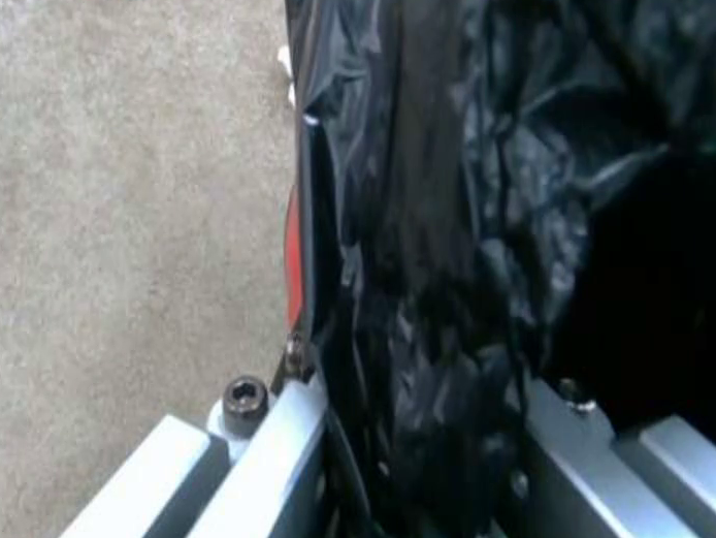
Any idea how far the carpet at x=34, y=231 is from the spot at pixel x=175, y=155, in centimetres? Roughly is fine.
14

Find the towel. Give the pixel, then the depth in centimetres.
towel not visible

